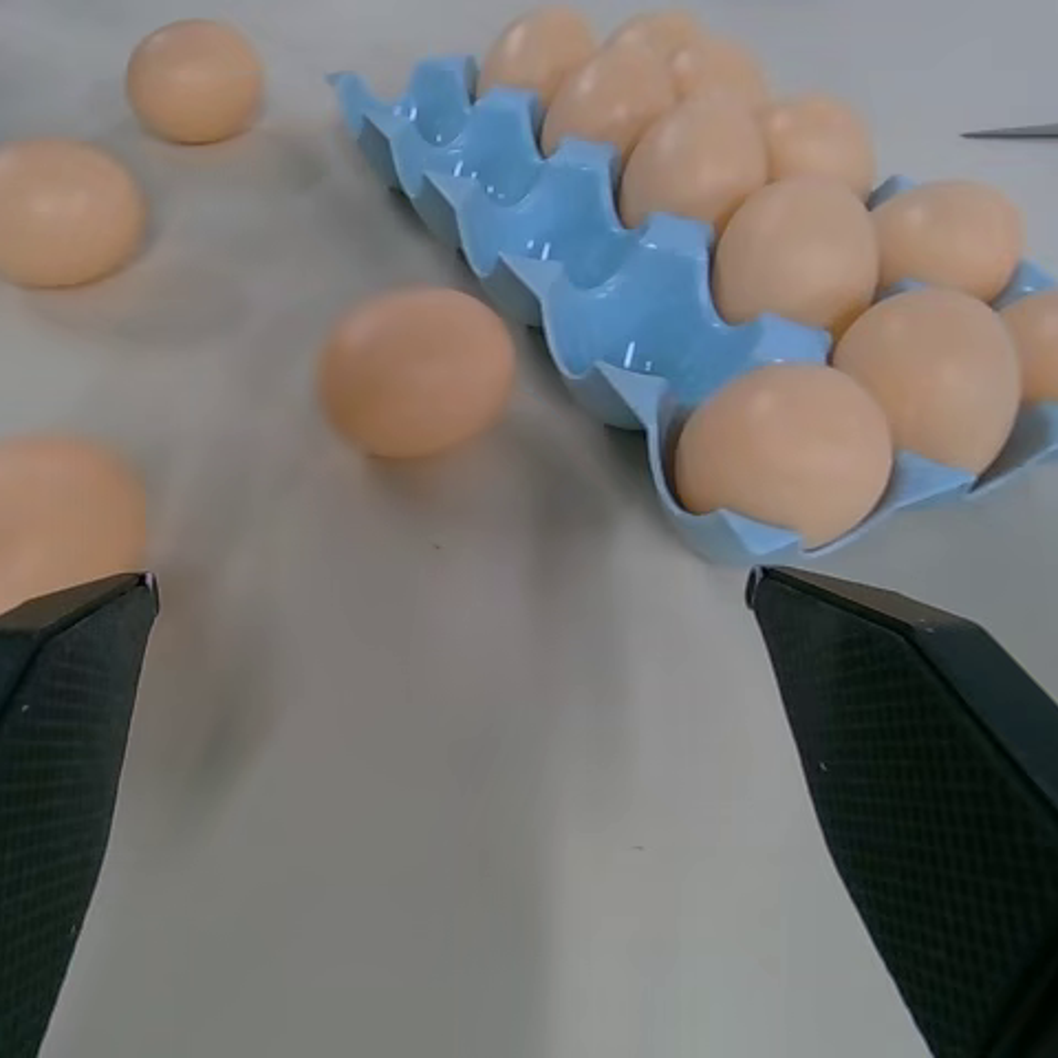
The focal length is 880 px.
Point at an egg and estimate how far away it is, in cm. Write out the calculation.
Pixel: (787, 450)
Opposite edges: (691, 418), (887, 479)
Apparent size = √((887 - 691)² + (479 - 418)²) = 205 px
Actual size ≈ 4.2 cm
Depth = focal length · actual size / apparent size = 880 · 4.2 / 205 = 18.0 cm
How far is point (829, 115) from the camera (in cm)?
27.0
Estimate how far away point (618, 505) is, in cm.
21.5
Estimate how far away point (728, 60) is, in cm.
29.8
